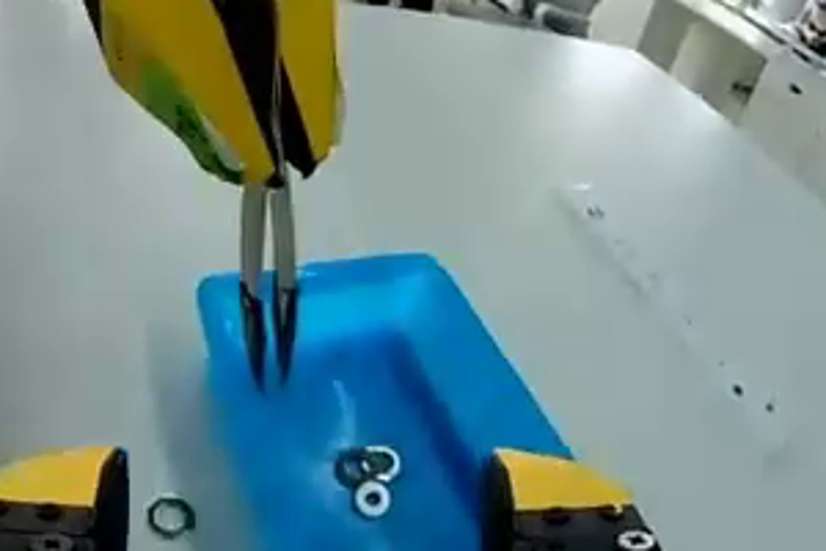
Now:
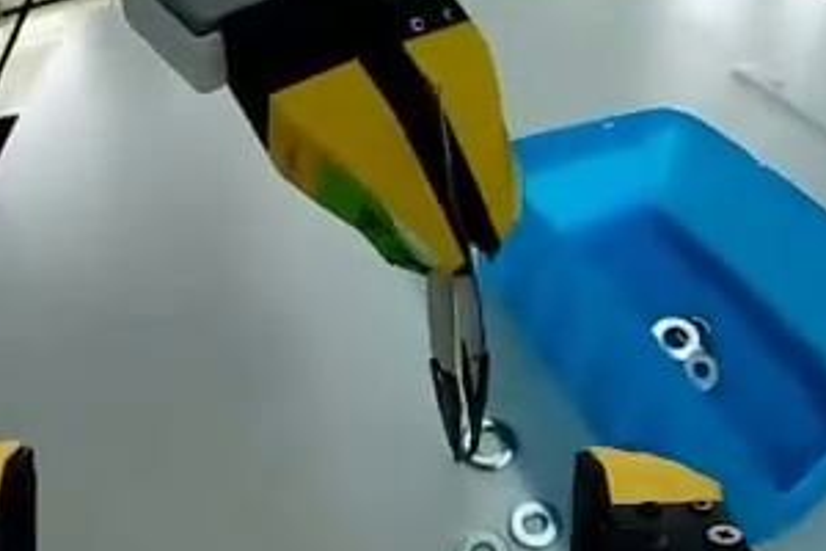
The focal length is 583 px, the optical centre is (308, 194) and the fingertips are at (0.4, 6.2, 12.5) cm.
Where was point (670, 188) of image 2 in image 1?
[409, 321]
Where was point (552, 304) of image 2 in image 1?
[243, 424]
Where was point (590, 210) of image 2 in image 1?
[335, 330]
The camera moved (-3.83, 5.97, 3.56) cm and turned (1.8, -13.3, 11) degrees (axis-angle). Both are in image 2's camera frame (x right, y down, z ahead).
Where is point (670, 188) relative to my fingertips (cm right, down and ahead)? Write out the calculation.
Same point in image 1: (409, 321)
Lens distortion: large, but it mostly cancels out here
Corrected for the turn = (409, 321) rotated by (-1.8, 13.3, -11) degrees = (585, 314)
Shift in y = 314 - 188 = 126 px
Pixels from centre = 314 - 194 = 120 px
Depth = (focal length · move down - pixels from centre · move ahead) / shift = (583 · 5.97 - 120 · 3.56) / 126 = (3480.51 - 427.2) / 126 = 3053.31 / 126 = 24.2 cm
Right of the camera ≈ 17.4 cm
Down from the camera ≈ -0.3 cm
From the fingertips = (right, down, depth) - fingertips = (17.4, -0.3, 24.2) - (0.4, 6.2, 12.5) = (17.0, -6.5, 11.7) cm
If I closed now, would that point be between the fingertips? no
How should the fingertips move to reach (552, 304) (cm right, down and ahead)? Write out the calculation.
Same point in image 1: (243, 424)
Lens distortion: large, but it mostly cancels out here
Corrected for the turn = (243, 424) rotated by (-1.8, 13.3, -11) degrees = (426, 443)
Shift in y = 443 - 304 = 139 px
Pixels from centre = 443 - 194 = 249 px
Depth = (focal length · move down - pixels from centre · move ahead) / shift = (583 · 5.97 - 249 · 3.56) / 139 = (3480.51 - 886.44) / 139 = 2594.07 / 139 = 18.7 cm
Right of the camera ≈ 8.4 cm
Down from the camera ≈ 3.8 cm
From the fingertips = (right, down, depth) - fingertips = (8.4, 3.8, 18.7) - (0.4, 6.2, 12.5) = (8.0, -2.4, 6.2) cm
If I closed now, would that point be between the fingertips? no
